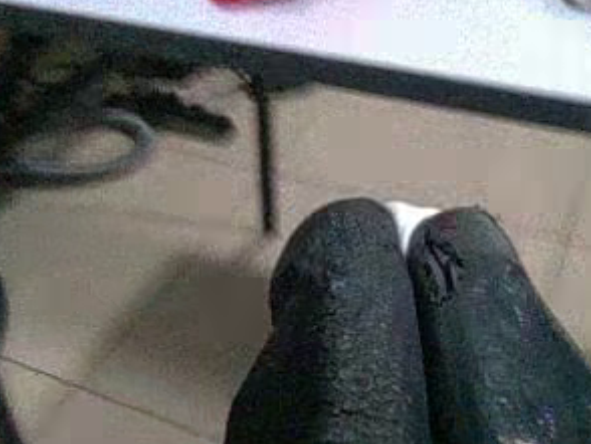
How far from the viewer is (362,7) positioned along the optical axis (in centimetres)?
34.9

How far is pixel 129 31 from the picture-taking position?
366 mm

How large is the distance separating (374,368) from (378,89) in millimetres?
264

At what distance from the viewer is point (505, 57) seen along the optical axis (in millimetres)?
306

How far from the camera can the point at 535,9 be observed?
0.332 metres

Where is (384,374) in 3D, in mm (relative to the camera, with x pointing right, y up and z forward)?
(7, -12, 63)

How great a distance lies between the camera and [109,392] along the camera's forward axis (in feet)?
3.450

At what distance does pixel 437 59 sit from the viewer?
0.310m

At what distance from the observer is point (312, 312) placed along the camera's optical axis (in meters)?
0.069

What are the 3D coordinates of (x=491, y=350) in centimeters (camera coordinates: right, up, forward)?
(1.6, -1.0, 6.5)

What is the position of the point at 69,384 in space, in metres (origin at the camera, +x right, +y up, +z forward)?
(-0.287, -0.206, 1.065)

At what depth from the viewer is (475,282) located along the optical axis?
73 millimetres

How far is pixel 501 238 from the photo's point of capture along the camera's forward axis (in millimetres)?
87
